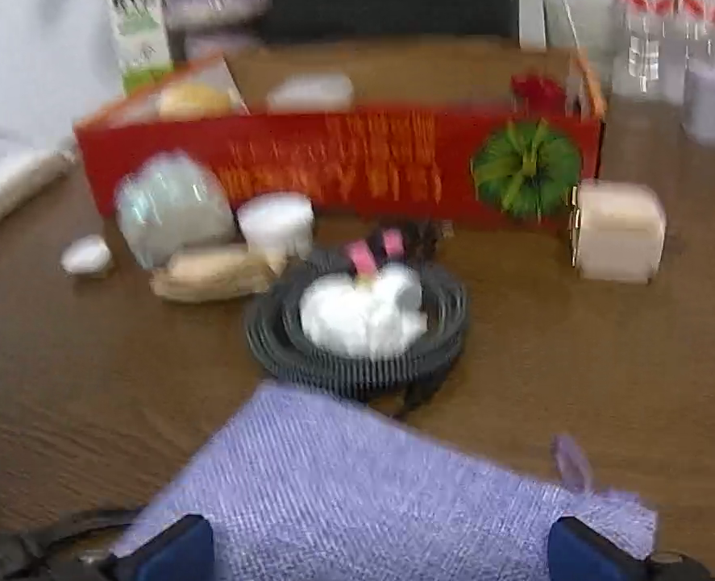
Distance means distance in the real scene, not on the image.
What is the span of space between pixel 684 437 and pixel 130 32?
2.454 feet

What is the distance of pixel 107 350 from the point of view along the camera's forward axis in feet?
0.860

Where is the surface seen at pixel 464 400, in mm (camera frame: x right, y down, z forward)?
(40, 40, 216)

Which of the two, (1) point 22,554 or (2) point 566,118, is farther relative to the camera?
(2) point 566,118

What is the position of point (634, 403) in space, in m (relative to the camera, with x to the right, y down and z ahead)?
(0.105, 0.041, 0.208)

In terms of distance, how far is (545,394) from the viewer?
8.51 inches

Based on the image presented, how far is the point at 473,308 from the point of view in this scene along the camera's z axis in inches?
10.57

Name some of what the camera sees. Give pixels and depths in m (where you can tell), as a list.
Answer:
- crumpled white wad (362, 305): 0.222 m
- flat lilac woven fabric pouch (382, 527)

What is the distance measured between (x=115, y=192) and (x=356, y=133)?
0.175 meters

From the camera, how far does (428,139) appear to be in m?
0.314

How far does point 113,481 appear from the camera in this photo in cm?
19.2

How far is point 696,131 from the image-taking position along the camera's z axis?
495 mm

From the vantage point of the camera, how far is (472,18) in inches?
21.93

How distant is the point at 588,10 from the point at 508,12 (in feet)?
0.397

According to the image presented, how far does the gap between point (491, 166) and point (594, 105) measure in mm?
67

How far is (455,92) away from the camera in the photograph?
51.8 cm

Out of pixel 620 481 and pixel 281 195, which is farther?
pixel 281 195

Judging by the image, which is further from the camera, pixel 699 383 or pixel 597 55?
pixel 597 55
